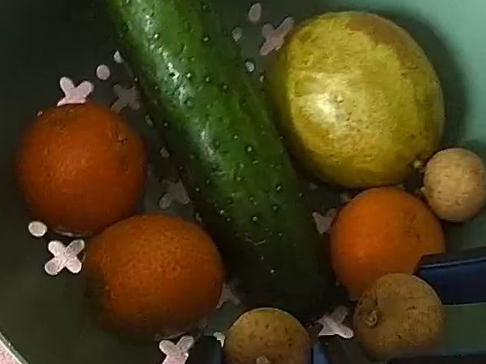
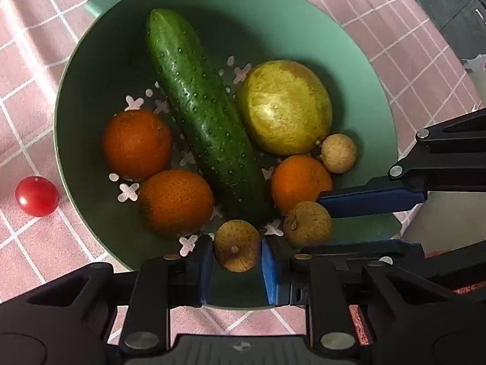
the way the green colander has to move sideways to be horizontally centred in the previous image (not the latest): right.
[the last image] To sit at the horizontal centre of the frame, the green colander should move right.
